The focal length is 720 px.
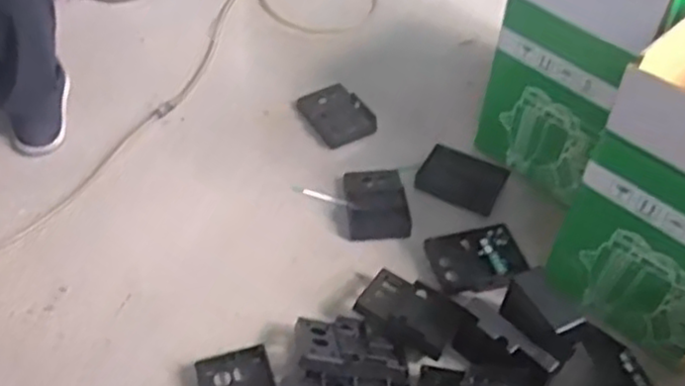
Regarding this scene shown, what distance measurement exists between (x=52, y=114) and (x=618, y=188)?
784mm

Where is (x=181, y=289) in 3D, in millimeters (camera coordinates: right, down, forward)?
(-213, 128, 948)

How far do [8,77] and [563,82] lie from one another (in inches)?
29.41

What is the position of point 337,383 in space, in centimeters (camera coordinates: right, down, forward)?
(-0.6, 21.5, 80.8)

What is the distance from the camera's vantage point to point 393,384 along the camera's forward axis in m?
0.819

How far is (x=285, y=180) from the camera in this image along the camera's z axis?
43.14 inches

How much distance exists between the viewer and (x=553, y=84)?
0.952 metres

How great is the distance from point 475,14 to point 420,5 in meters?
0.105

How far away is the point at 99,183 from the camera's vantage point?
3.469ft

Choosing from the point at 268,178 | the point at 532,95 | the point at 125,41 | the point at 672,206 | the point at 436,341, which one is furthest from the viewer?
the point at 125,41

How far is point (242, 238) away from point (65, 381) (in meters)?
0.294

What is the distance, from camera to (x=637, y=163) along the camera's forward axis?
30.22 inches

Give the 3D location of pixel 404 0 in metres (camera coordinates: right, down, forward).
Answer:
(0.118, -0.368, 1.372)

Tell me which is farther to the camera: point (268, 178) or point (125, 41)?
point (125, 41)

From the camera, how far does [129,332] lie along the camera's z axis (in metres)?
0.912

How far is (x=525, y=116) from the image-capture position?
40.10 inches

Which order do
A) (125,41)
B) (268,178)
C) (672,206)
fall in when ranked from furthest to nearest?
(125,41) → (268,178) → (672,206)

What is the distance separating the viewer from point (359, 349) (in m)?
0.840

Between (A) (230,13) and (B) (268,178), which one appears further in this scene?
(A) (230,13)

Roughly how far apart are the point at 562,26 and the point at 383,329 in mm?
441

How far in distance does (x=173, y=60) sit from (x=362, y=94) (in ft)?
1.080

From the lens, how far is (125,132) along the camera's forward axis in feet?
3.675

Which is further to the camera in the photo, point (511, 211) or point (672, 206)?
point (511, 211)
